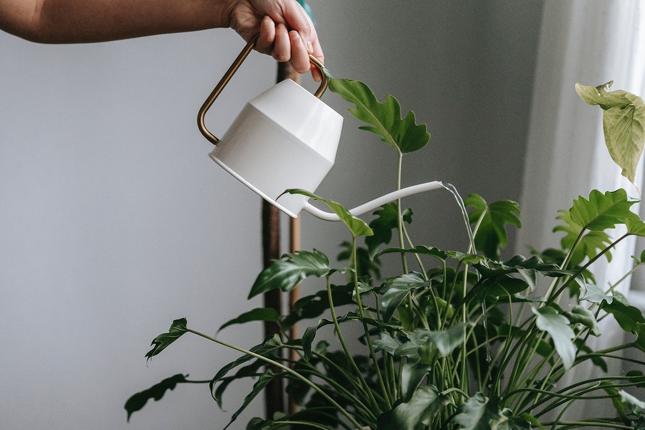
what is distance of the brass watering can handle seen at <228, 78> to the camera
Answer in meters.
about 0.855 meters
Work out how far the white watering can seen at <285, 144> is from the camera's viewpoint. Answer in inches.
about 32.3 inches
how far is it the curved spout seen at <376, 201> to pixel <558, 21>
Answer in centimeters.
about 55.1 centimeters
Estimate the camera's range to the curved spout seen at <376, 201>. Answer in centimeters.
about 88.8 centimeters
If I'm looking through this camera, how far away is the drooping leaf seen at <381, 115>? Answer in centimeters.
about 94.2 centimeters
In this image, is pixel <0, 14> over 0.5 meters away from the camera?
yep
